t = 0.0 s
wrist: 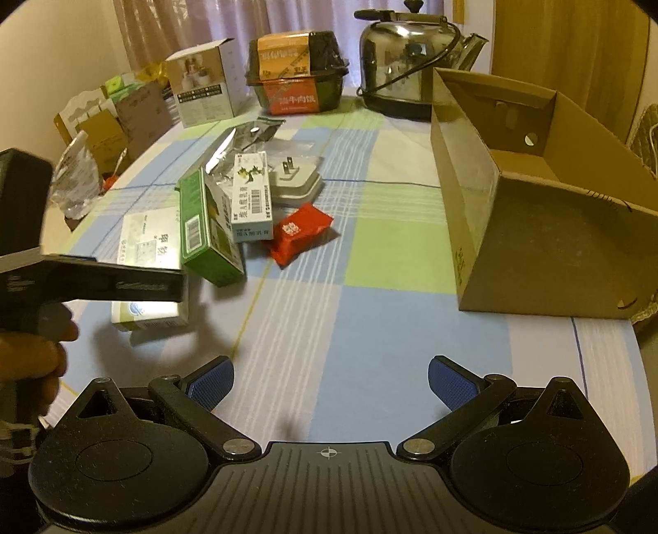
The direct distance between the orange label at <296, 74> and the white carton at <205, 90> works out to 222 millimeters.
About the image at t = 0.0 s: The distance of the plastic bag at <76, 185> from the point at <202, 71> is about 840 millimeters.
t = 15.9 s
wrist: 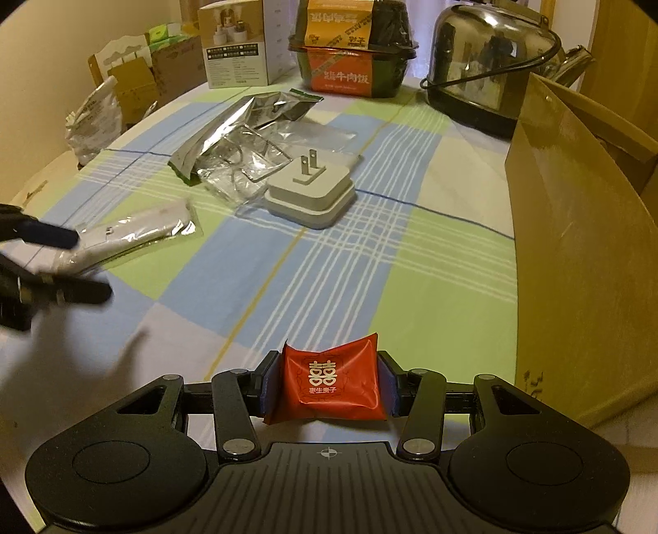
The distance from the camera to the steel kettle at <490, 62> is 295 millimeters.
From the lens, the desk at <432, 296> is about 203 millimeters away.
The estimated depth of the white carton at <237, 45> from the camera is 411 millimeters.
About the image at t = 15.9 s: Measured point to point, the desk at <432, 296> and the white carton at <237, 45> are 541 millimeters apart.
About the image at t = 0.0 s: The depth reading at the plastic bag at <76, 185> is 875 millimeters.
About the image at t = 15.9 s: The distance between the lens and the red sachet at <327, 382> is 129 millimeters.
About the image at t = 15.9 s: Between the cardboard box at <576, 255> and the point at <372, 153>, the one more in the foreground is the cardboard box at <576, 255>.
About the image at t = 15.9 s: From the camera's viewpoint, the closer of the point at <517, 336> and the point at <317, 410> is the point at <317, 410>.
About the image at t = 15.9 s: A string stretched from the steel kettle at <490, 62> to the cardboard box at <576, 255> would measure 354 millimeters.
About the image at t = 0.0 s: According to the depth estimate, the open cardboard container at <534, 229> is 164 millimeters from the camera.
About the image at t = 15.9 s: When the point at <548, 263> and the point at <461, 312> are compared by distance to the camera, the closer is the point at <548, 263>.
